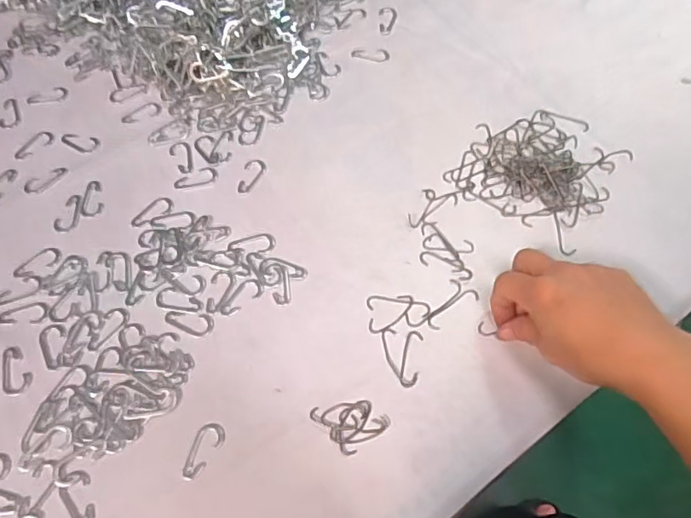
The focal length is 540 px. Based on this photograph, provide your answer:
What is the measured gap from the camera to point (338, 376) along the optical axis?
384 millimetres

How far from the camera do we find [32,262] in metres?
0.43

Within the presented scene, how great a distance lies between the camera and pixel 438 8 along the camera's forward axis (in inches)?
21.98

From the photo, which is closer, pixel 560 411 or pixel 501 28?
pixel 560 411

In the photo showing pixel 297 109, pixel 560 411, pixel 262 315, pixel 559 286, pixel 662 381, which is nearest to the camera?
pixel 662 381

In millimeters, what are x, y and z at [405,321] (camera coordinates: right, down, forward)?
(45, 46, 402)

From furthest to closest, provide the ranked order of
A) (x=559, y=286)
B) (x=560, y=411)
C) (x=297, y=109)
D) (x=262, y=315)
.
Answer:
(x=297, y=109), (x=262, y=315), (x=560, y=411), (x=559, y=286)

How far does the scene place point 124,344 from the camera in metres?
0.40

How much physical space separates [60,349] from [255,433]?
0.514 feet

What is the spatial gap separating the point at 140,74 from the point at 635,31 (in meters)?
0.48

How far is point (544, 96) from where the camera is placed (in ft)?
1.63

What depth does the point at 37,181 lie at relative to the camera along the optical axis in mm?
468

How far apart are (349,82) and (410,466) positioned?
0.35 metres

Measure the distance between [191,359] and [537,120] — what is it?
1.173 ft

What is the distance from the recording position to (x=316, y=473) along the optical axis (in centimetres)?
35.1

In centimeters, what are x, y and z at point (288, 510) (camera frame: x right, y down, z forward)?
(-3.6, 15.7, 33.9)

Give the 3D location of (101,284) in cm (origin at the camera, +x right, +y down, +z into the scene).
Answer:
(-18.8, 1.9, 41.9)

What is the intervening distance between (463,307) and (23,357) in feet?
1.06

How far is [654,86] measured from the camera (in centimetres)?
50.4

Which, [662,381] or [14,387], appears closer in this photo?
[662,381]

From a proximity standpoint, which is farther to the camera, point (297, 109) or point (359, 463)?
point (297, 109)

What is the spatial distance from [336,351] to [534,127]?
0.27 m

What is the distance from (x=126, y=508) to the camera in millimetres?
342
